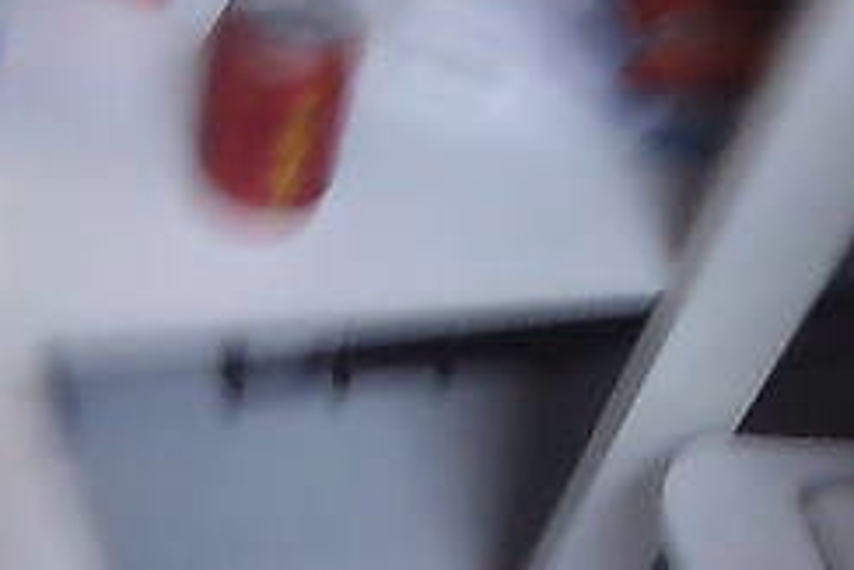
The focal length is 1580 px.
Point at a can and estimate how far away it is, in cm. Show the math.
Pixel: (278, 103)
Opposite edges: (196, 69), (351, 100)
Span in pixels = sqrt((351 - 196)^2 + (100 - 69)^2) = 158 px
Physical span: about 7.0 cm
Distance from the camera = focal length * physical span / span in pixels = 1580 * 7.0 / 158 = 70.0 cm
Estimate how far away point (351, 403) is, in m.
1.156
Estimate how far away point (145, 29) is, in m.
0.824
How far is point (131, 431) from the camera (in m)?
1.127
